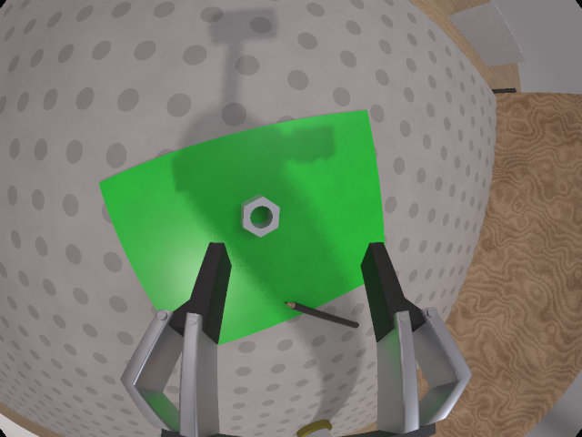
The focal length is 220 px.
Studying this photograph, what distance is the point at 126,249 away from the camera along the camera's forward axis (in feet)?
0.564

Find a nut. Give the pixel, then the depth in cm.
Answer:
(264, 225), 20.4 cm

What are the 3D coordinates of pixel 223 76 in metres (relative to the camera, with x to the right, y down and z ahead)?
(-0.062, -0.130, 0.168)

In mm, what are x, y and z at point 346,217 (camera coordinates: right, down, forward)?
(63, -2, 246)

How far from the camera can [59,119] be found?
11.6cm

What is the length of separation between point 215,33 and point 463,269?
62.1 centimetres

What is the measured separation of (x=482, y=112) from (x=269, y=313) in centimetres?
56.6

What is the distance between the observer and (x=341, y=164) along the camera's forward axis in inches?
8.97

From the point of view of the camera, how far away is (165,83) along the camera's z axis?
0.152 metres

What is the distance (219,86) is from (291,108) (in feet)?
0.236

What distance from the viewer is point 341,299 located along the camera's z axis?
0.912ft

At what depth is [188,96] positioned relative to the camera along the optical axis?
163mm

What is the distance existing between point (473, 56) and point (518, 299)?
2638 mm

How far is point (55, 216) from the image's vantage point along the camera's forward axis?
136 mm

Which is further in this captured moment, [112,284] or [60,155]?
[112,284]

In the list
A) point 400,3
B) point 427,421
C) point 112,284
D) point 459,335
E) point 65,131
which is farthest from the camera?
point 459,335

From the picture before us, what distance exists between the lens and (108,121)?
14.1 centimetres

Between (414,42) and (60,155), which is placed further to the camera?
(414,42)

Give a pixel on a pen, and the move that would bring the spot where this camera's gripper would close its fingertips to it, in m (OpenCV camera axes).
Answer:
[322,314], offset (0.036, 0.099, 0.139)
